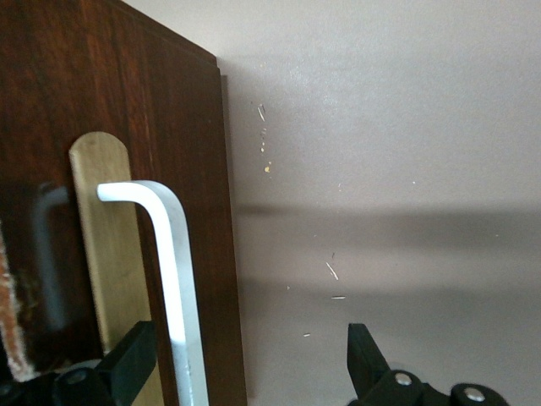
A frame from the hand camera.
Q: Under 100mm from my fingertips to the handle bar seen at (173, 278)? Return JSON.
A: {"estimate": true}
